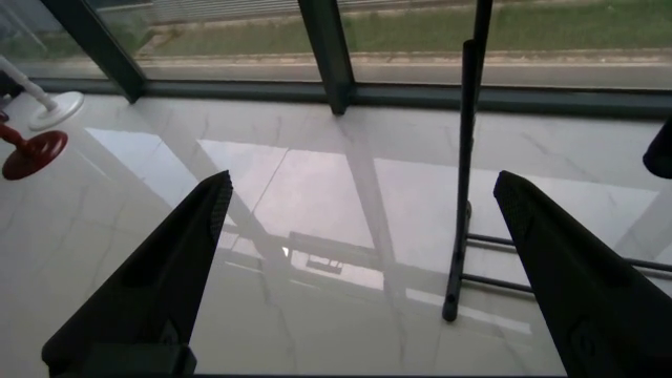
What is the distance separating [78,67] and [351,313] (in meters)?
2.565

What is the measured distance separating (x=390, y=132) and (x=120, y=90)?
1732mm

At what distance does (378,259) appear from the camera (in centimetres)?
116.7

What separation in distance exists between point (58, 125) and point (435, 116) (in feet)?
7.707

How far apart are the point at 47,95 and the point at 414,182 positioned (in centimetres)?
281.6

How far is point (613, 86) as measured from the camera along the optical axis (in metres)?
1.286

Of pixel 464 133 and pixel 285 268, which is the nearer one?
pixel 464 133

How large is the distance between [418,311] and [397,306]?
0.064 metres

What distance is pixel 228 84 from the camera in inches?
76.13

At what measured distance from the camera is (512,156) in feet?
4.206

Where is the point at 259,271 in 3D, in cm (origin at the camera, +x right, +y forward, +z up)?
(-26.6, 123.9, -29.0)

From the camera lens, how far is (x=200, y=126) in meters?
1.839

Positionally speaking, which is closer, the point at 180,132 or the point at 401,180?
the point at 401,180

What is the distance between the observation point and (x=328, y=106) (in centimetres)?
171.0

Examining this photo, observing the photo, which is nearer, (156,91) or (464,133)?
(464,133)

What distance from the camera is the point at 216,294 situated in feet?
4.003

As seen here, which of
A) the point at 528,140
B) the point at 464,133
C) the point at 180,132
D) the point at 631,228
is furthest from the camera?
the point at 180,132

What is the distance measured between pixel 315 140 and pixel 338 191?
1.081 ft

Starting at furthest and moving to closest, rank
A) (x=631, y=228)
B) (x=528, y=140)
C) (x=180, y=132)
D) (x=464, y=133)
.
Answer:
(x=180, y=132) → (x=528, y=140) → (x=631, y=228) → (x=464, y=133)

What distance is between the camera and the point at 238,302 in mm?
1182

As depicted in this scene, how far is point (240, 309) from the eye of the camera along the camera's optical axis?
1.167m

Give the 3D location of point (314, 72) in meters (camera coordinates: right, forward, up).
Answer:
(-0.095, 1.705, 0.586)

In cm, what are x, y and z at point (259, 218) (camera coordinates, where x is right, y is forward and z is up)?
(-29.6, 138.2, -11.3)
